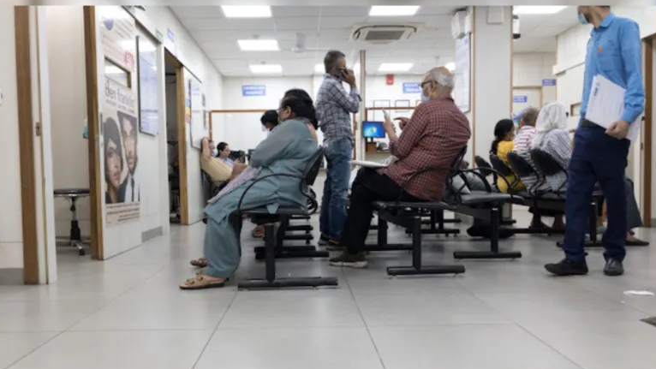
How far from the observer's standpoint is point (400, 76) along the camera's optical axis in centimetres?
1222

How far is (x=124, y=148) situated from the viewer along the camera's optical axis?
4.43 metres

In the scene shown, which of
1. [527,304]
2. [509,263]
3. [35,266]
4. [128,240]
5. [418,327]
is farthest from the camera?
[128,240]

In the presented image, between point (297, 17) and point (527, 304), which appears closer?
point (527, 304)

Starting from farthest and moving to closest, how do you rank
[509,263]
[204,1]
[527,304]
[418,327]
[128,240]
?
[128,240], [509,263], [527,304], [418,327], [204,1]

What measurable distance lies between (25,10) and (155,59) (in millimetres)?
3162

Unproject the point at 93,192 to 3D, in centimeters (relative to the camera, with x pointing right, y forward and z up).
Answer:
(-172, 381, -6)

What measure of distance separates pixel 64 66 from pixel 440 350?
4.64m

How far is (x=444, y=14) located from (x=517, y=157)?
3803 millimetres

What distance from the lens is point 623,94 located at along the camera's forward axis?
2.71m

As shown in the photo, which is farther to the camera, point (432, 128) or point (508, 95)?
point (508, 95)

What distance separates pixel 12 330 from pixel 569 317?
2172 millimetres

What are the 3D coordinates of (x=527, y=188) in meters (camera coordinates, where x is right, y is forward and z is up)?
(1.70, 4.58, -0.04)

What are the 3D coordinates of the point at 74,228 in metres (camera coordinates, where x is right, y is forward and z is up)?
(-2.22, 4.51, -0.38)

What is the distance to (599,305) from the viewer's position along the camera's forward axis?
230 cm

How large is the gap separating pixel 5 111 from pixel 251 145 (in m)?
7.95

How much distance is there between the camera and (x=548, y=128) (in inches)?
174

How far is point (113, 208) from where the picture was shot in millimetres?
4099

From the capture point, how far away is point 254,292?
2.66 m

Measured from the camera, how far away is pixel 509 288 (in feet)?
8.90

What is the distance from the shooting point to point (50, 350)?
170cm

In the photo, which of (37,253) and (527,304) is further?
(37,253)

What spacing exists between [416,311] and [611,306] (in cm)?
84
